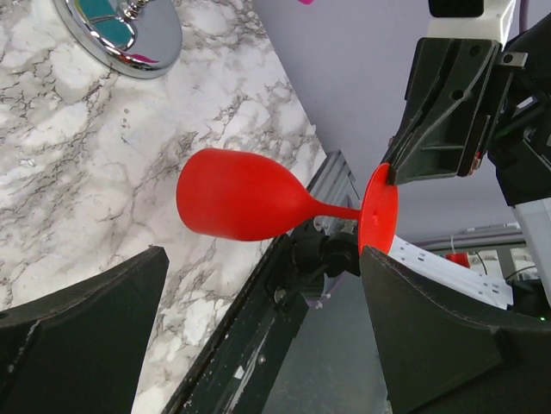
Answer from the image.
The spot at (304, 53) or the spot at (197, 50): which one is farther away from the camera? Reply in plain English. The spot at (304, 53) is the farther one.
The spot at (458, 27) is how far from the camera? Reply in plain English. Around 0.255 m.
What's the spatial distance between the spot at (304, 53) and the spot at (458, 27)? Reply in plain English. My estimate is 0.459 m.
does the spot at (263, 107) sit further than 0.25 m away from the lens yes
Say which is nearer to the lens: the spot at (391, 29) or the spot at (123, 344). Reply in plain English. The spot at (123, 344), by the look of it.
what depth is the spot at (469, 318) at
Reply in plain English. About 0.071 m.
